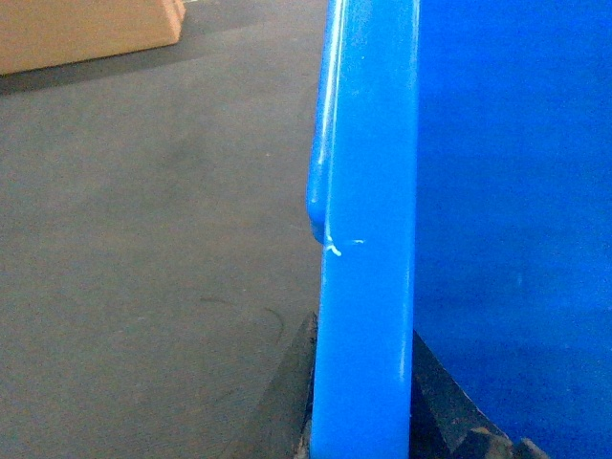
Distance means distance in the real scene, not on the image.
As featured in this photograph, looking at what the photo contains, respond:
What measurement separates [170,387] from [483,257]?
0.959 ft

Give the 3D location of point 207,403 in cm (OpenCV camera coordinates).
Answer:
(-9.5, 14.6, 33.9)

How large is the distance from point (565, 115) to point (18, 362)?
1.691 ft

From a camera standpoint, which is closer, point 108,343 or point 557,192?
point 557,192

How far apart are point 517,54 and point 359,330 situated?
24.7cm

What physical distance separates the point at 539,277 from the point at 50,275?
1.642ft

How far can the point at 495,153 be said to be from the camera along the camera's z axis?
0.746 feet

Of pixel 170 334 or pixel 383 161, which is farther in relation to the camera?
pixel 170 334

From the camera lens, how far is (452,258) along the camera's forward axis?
219 millimetres

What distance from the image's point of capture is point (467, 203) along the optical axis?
22.4cm

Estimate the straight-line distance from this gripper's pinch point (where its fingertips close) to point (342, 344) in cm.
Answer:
3.6

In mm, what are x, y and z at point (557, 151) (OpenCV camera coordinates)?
(142, -51, 226)

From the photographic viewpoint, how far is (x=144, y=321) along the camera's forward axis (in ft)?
1.301

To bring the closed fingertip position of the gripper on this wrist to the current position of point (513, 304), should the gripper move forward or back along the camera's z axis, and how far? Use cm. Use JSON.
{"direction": "forward", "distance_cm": 10.7}

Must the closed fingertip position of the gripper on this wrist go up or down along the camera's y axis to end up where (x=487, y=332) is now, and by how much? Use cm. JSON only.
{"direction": "down", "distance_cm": 2.8}

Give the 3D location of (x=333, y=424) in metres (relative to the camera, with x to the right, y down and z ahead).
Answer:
(0.003, 0.029, 0.060)

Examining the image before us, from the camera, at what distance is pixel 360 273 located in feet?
0.216

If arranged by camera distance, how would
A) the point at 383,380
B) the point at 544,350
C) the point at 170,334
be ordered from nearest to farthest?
the point at 383,380, the point at 544,350, the point at 170,334

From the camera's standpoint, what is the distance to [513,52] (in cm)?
23.9

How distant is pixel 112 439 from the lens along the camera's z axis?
0.329m

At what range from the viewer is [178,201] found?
0.512 m

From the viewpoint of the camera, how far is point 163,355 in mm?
371

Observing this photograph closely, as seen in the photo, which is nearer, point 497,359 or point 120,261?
point 497,359

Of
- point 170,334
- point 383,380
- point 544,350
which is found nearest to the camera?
point 383,380

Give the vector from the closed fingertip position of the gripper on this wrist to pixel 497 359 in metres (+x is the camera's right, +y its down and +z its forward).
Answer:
(0.087, 0.041, 0.102)

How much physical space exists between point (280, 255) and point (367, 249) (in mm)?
364

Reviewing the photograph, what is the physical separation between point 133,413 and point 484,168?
0.345 meters
